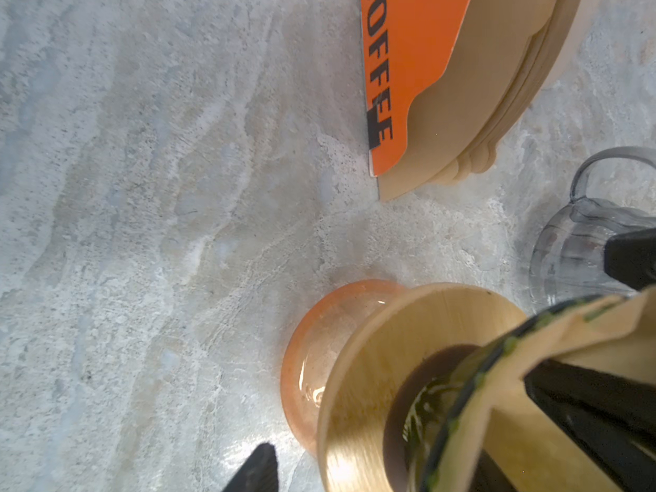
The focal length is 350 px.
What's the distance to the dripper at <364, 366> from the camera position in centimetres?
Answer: 11.7
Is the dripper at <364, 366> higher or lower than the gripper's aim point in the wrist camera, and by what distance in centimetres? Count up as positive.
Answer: 0.6
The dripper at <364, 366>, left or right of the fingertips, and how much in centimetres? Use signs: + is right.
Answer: -0.2
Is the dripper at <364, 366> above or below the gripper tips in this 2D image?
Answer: above
